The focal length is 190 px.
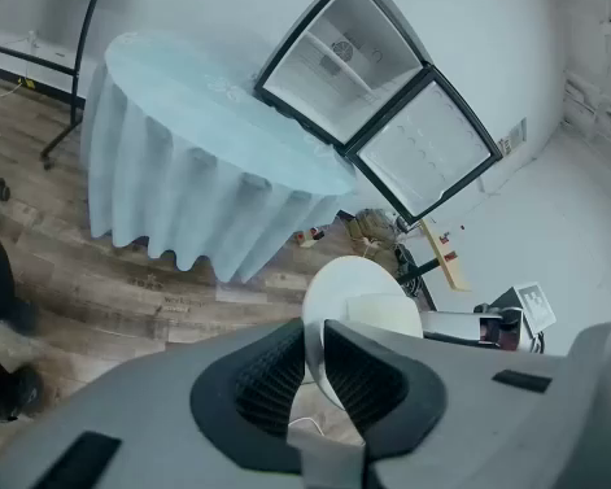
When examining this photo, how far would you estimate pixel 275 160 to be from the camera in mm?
390

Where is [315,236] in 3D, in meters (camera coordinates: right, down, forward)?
(0.079, -0.059, 1.499)

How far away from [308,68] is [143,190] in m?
0.70

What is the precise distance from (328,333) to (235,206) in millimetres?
356

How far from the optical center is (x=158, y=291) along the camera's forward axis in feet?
2.44

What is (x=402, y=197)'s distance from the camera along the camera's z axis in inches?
27.55

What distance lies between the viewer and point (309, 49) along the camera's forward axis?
515mm

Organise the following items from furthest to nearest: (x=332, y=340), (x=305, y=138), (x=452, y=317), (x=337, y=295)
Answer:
(x=305, y=138) > (x=452, y=317) > (x=337, y=295) > (x=332, y=340)

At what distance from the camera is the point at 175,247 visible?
46.2 centimetres

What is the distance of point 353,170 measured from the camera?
0.65 m

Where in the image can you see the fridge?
(350, 62)

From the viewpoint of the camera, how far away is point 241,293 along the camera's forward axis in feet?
3.23

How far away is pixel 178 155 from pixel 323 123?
53.2cm

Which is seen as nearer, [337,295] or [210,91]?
[337,295]

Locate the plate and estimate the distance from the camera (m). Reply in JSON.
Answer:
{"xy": [350, 300], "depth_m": 0.129}

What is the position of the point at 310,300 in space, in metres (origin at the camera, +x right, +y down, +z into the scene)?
(0.003, 0.034, 0.119)

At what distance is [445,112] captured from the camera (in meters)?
0.47

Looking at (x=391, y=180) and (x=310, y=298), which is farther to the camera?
(x=391, y=180)

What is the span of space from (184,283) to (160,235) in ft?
1.65
